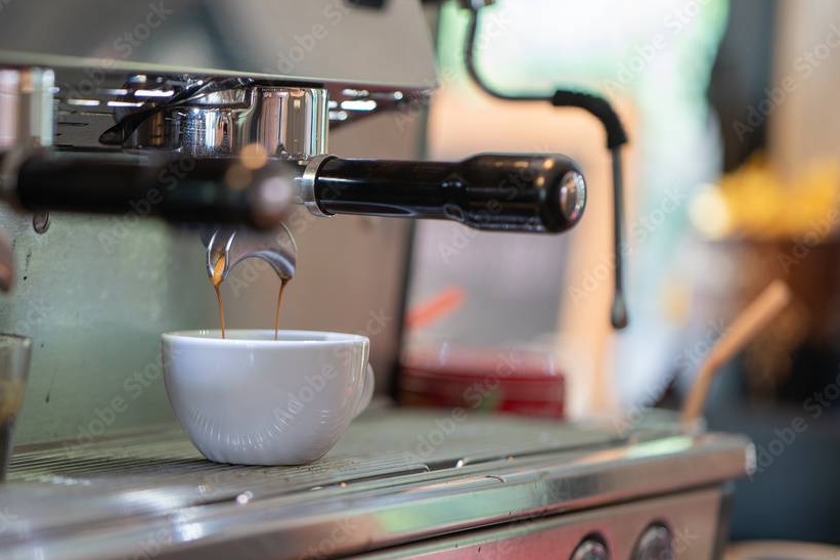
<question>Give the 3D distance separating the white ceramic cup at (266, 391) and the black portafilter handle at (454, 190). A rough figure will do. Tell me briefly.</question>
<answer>Around 5 inches.</answer>
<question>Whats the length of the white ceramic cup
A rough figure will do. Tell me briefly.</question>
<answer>It's 4 inches long.</answer>
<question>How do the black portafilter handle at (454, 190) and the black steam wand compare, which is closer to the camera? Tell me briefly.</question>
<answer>the black portafilter handle</answer>
